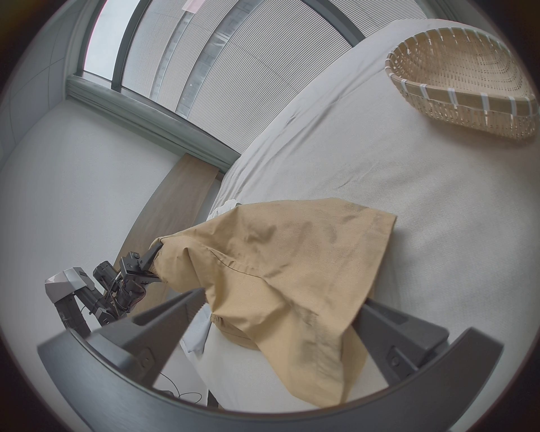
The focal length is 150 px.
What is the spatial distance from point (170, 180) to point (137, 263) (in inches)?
42.37

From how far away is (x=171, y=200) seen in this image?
1003 millimetres

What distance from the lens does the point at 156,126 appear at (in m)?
0.967

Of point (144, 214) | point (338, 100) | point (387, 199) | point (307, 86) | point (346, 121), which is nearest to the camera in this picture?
point (387, 199)

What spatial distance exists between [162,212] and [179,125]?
763 millimetres

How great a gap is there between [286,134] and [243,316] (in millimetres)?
588

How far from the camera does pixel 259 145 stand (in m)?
0.830

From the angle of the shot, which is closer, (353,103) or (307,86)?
(353,103)

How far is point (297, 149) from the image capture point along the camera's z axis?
0.394m

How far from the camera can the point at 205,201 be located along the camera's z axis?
123.3 centimetres

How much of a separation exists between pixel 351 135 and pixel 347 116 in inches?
3.26

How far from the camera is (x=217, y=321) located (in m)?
0.311

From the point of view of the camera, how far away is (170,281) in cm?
20.1

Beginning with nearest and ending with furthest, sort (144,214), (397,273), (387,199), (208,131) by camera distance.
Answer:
1. (397,273)
2. (387,199)
3. (144,214)
4. (208,131)

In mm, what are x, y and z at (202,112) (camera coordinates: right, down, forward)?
(-599, -920, 1050)

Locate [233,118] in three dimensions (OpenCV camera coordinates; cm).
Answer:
(-31.2, -83.6, 108.5)

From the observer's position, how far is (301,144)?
0.389 meters

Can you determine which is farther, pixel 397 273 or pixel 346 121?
pixel 346 121

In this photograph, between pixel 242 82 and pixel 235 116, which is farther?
pixel 235 116

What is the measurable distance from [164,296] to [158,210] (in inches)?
23.48

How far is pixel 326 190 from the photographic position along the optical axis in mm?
237

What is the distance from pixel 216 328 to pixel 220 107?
142.5 cm

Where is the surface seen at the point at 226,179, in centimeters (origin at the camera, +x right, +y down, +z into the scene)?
(-36.8, -31.8, 120.0)
